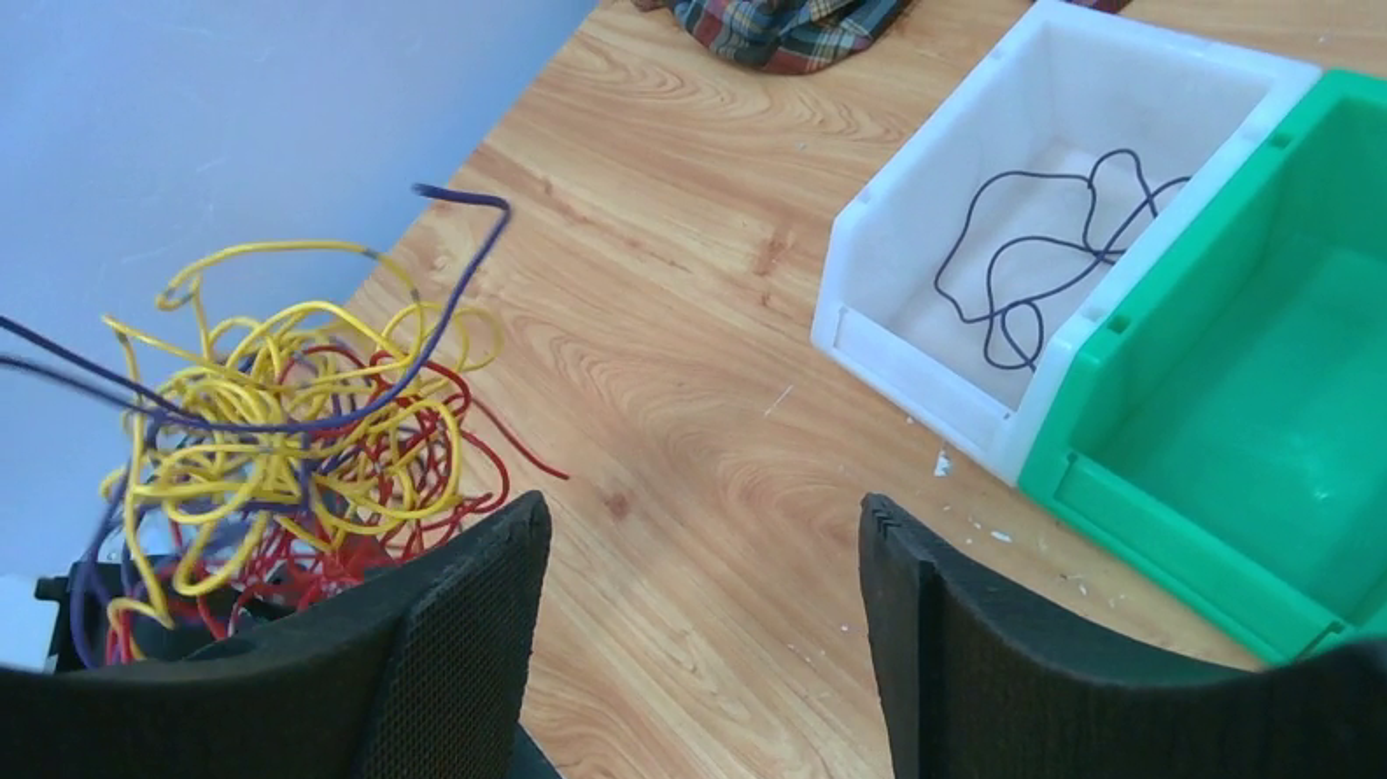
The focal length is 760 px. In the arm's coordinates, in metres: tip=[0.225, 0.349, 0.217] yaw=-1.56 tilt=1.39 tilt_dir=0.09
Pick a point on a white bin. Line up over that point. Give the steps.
White bin: at (1095, 83)
Where the gripper would land: (913, 681)
Error right in the image ≈ 0.121 m
Error up in the image ≈ 0.242 m
Image right, in the arm's axes = (cos(yaw), sin(yaw)) = (cos(-1.56), sin(-1.56)) = (0.011, -1.000)
Image up, in the arm's axes = (-sin(yaw), cos(yaw)) = (1.000, 0.011)
Move = error right × image right + error up × image up = 0.121 × (0.011, -1.000) + 0.242 × (1.000, 0.011) = (0.243, -0.118) m
Goal = tip + move = (0.225, 0.349) + (0.243, -0.118) = (0.468, 0.231) m
Length of the move = √(0.243² + (-0.118)²) = 0.270 m
Already lined up (within 0.02 m)? 0.270 ≥ 0.02, so no
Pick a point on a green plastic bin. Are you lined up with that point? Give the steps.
Green plastic bin: at (1260, 447)
Where the gripper would land: (913, 681)
Error right in the image ≈ 0.147 m
Error up in the image ≈ 0.078 m
Image right, in the arm's axes = (cos(yaw), sin(yaw)) = (cos(-1.56), sin(-1.56)) = (0.011, -1.000)
Image up, in the arm's axes = (-sin(yaw), cos(yaw)) = (1.000, 0.011)
Move = error right × image right + error up × image up = 0.147 × (0.011, -1.000) + 0.078 × (1.000, 0.011) = (0.080, -0.146) m
Goal = tip + move = (0.225, 0.349) + (0.080, -0.146) = (0.305, 0.203) m
Length of the move = √(0.080² + (-0.146)²) = 0.166 m
Lined up (within 0.02 m)? 0.166 ≥ 0.02, so no
